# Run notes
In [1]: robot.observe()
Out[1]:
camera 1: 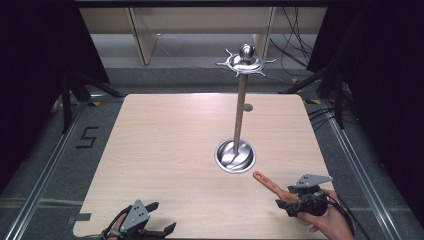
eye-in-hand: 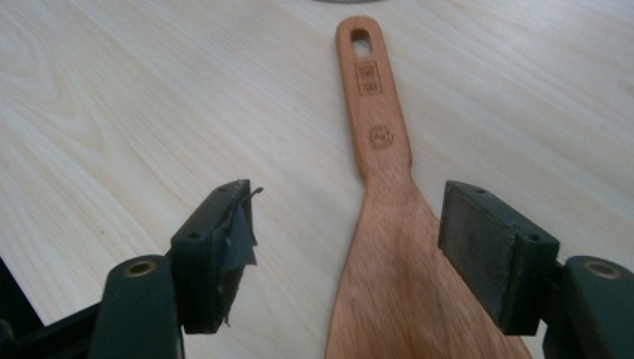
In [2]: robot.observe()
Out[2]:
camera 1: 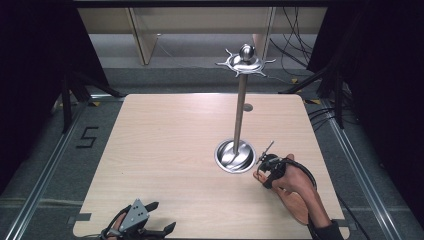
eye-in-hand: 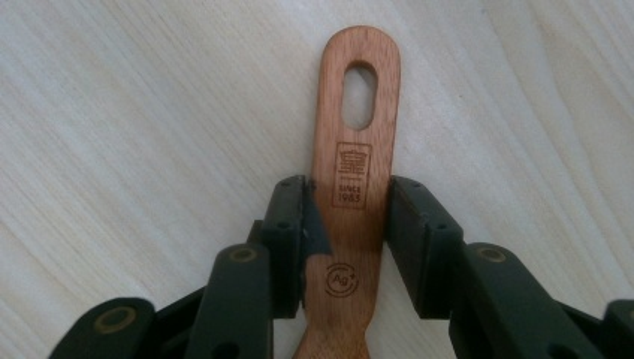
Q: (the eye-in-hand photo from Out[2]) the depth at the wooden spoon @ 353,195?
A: The depth is 8.8 centimetres.
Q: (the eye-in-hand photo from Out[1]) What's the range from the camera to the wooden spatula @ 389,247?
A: It's 13.0 centimetres away.
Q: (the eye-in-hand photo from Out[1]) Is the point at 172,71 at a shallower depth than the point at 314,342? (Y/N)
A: N.
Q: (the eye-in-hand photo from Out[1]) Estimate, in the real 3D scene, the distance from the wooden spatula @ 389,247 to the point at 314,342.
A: approx 4.7 centimetres
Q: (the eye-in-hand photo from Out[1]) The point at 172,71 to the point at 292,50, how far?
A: Close to 6.9 centimetres.
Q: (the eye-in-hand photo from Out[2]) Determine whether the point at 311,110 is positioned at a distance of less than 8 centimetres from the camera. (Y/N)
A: N.
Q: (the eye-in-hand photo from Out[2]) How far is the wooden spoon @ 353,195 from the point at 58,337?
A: Close to 12.2 centimetres.
